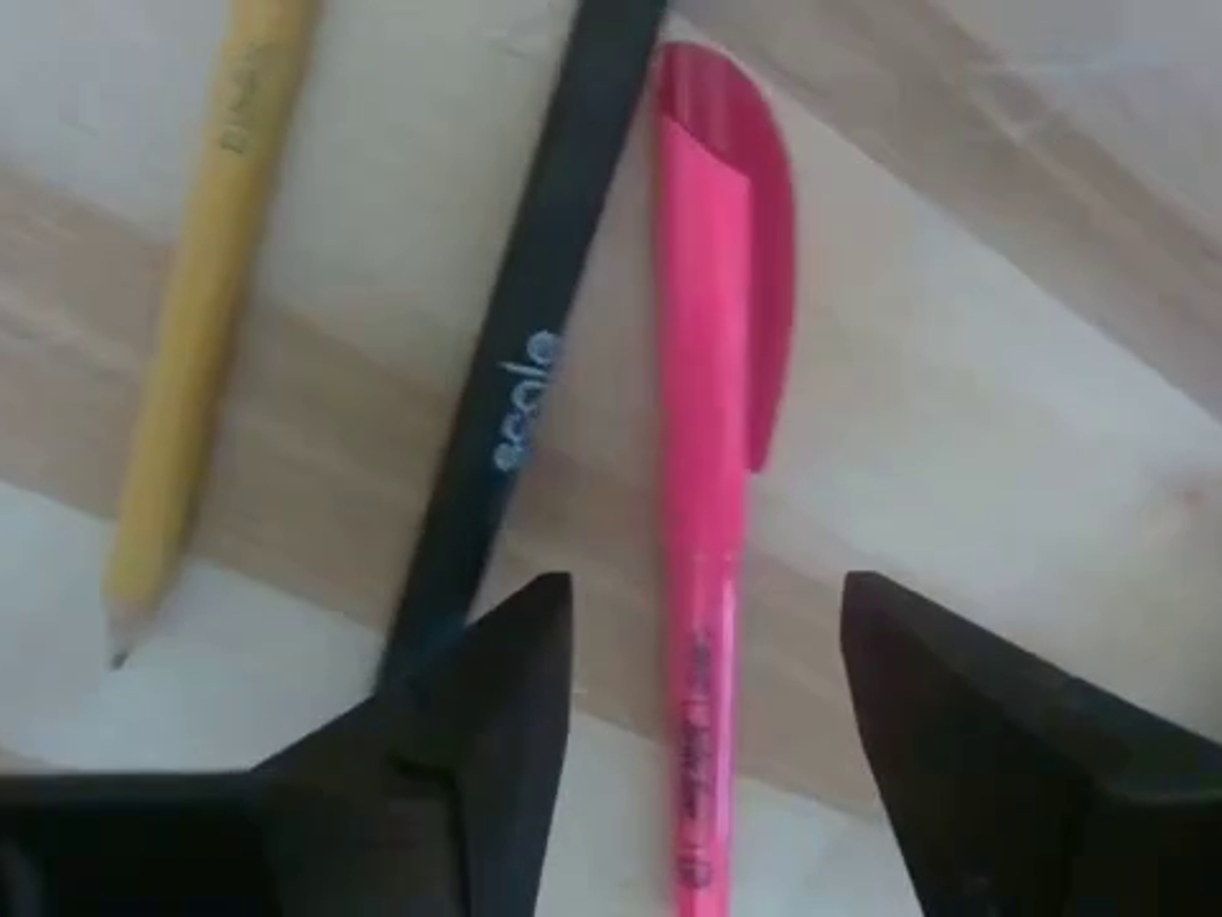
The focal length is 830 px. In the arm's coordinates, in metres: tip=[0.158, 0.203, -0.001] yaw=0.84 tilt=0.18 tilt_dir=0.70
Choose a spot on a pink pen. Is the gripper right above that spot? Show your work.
Pink pen: at (711, 434)
Going straight down, the gripper lands at: (697, 578)
Error right in the picture ≈ 0.001 m
Error up in the picture ≈ 0.021 m
Picture right, in the arm's axes = (cos(yaw), sin(yaw)) = (cos(0.84), sin(0.84)) = (0.667, 0.745)
Picture up, in the arm's axes = (-sin(yaw), cos(yaw)) = (-0.745, 0.667)
Move = error right × picture right + error up × picture up = 0.001 × (0.667, 0.745) + 0.021 × (-0.745, 0.667) = (-0.015, 0.015) m
New position = tip + move = (0.158, 0.203) + (-0.015, 0.015) = (0.143, 0.218) m
Distance to move = √((-0.015)² + 0.015²) = 0.021 m
Lined up (within 0.02 m)? 0.021 ≥ 0.02, so no
